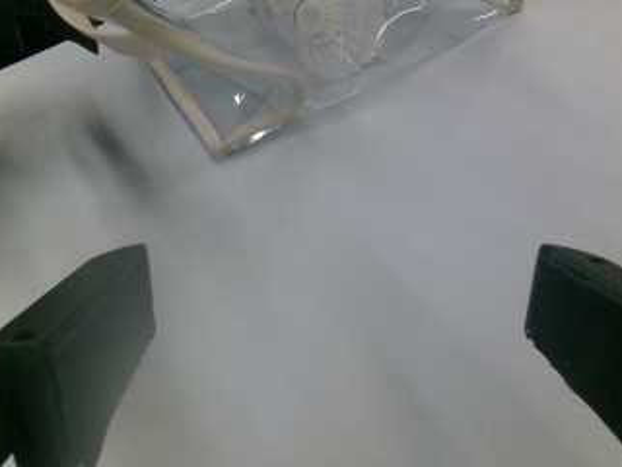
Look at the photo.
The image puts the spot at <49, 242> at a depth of two hundred sixty millimetres.
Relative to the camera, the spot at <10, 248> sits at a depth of two hundred sixty-three millimetres.
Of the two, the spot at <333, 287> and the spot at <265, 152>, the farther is the spot at <265, 152>.
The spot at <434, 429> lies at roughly one hundred sixty-two millimetres from the camera.
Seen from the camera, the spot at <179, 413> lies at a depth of one hundred eighty-four millimetres.
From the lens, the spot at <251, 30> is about three hundred sixty-two millimetres away.
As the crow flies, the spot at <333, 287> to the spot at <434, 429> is seventy-five millimetres.
